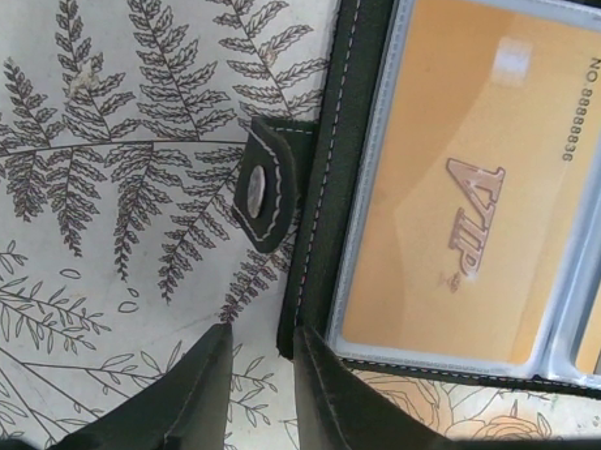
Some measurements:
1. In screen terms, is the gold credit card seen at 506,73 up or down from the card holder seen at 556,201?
up
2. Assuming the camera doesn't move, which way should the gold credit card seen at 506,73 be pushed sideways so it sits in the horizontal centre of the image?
left
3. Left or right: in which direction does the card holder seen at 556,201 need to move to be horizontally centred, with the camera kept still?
left
